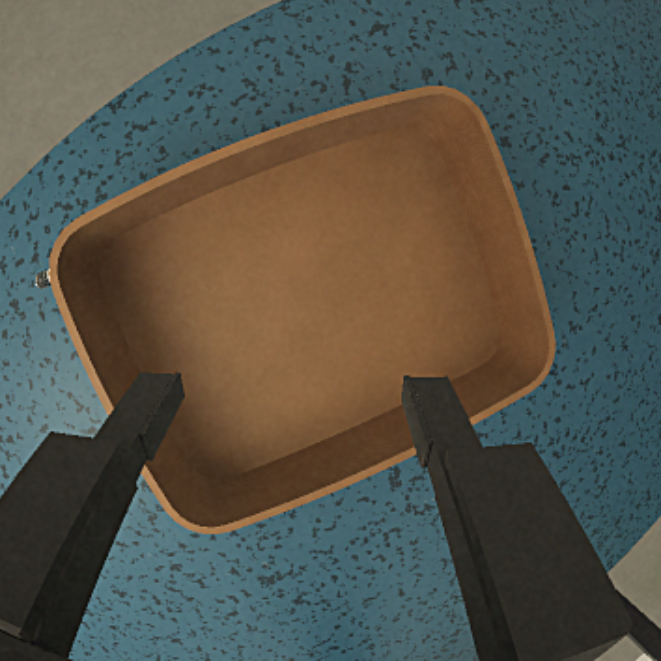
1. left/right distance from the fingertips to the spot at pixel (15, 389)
277 mm to the left
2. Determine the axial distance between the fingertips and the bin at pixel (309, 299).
Around 189 mm
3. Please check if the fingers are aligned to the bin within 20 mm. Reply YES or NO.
NO
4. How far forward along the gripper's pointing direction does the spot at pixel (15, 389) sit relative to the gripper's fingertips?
Around 134 mm
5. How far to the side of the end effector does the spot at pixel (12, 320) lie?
270 mm to the left
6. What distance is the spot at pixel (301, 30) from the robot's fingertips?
Around 320 mm
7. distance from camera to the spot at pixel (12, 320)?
Around 270 mm
